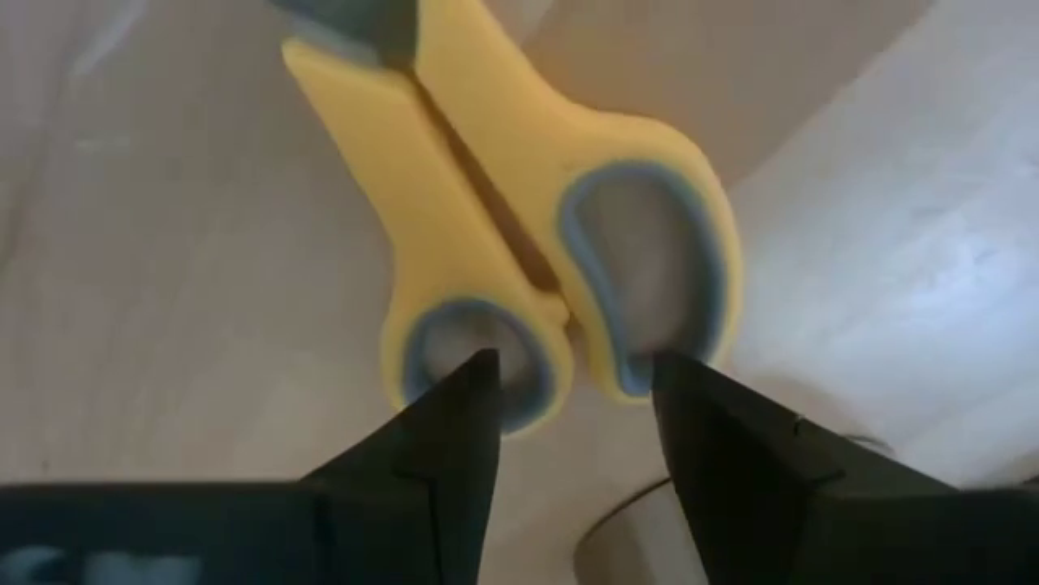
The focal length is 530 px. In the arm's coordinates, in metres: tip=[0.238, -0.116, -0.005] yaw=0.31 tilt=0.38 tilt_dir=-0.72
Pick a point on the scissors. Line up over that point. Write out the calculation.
Scissors: pixel (549, 182)
Going straight down, the gripper lands at: (569, 378)
Offset right in the picture ≈ -0.006 m
Offset up in the picture ≈ 0.046 m
Picture right, in the arm's axes = (cos(yaw), sin(yaw)) = (cos(0.31), sin(0.31)) = (0.952, 0.305)
Picture up, in the arm's axes = (-sin(yaw), cos(yaw)) = (-0.305, 0.952)
Move = offset right × picture right + offset up × picture up = -0.006 × (0.952, 0.305) + 0.046 × (-0.305, 0.952) = (-0.020, 0.042) m
Target = tip + move = (0.238, -0.116) + (-0.020, 0.042) = (0.218, -0.074) m
Length of the move = √((-0.020)² + 0.042²) = 0.047 m
Already lined up (within 0.02 m)? 0.047 ≥ 0.02, so no
